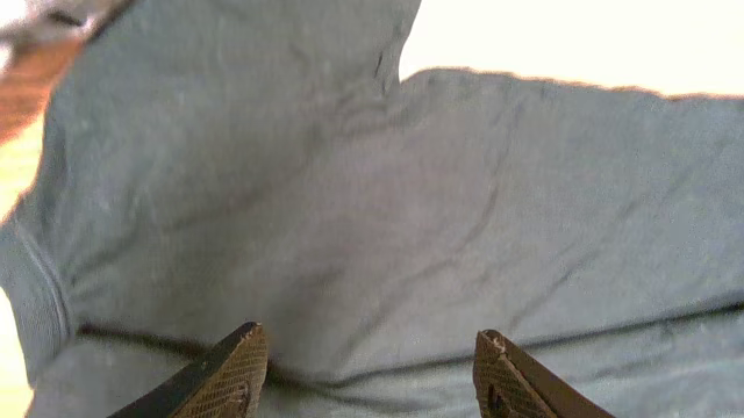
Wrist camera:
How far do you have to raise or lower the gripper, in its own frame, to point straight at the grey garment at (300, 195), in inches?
down: 0.9 in
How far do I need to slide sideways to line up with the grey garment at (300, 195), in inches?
left: 1.7 in
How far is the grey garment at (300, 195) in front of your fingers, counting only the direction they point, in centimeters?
~14.2 cm
